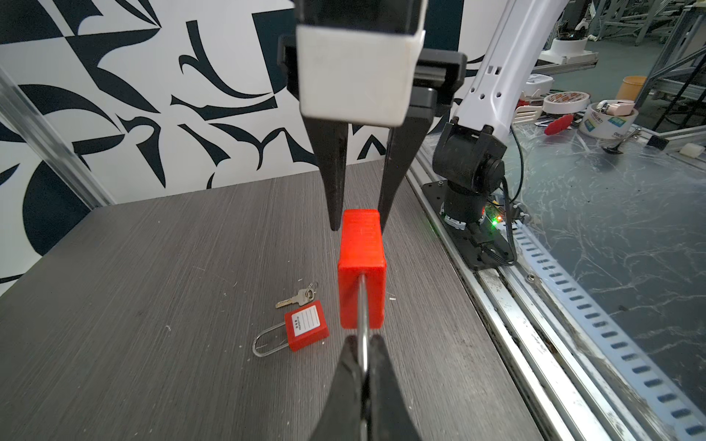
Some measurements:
how much farther is the spot at pixel (217,125) compared to the shackle at (363,305) approx. 472mm
how much farther is the loose key at (297,298) compared to the spot at pixel (550,399) approx. 99mm
how much farther is the spot at pixel (86,127) compared to the spot at pixel (174,355) approx. 226mm
